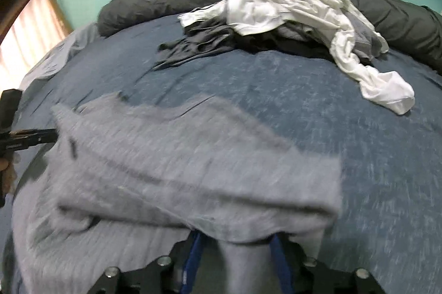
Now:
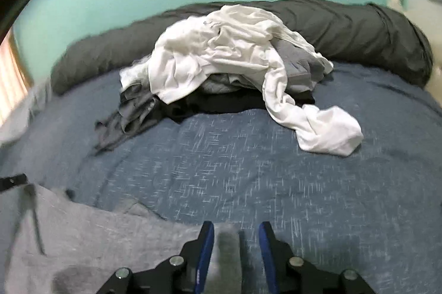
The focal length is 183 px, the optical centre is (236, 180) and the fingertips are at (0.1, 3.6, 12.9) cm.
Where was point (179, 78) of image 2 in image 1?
[257, 17]
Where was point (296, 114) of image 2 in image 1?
[361, 69]
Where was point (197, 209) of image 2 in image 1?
[277, 114]
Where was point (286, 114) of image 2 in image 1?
[353, 66]
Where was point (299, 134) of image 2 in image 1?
[363, 85]
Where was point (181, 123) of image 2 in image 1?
[256, 53]
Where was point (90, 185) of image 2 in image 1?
[152, 89]
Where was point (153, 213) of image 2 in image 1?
[233, 107]
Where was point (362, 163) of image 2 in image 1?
[411, 124]
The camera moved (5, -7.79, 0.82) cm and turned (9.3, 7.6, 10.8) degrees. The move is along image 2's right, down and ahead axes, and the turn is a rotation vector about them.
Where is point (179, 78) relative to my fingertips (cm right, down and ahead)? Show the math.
Same point in image 1: (257, 17)
Lens distortion: too large to triangulate
Depth by eye: about 26.2 cm
Right of the camera: about -9.7 cm
Down from the camera: about -17.2 cm
Offset = (right, down, depth) - fingertips = (-9.7, -17.2, 26.2) - (0.1, 3.6, 12.9) = (-9.8, -20.8, 13.3) cm
Would closing now pinch that exact spot? no
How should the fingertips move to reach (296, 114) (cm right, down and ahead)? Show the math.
Same point in image 1: (361, 69)
Lens distortion: too large to triangulate
Depth by eye: about 24.4 cm
Right of the camera: about 8.7 cm
Down from the camera: about -9.6 cm
Offset = (right, down, depth) - fingertips = (8.7, -9.6, 24.4) - (0.1, 3.6, 12.9) = (8.6, -13.2, 11.5) cm
Would closing now pinch that exact spot? no
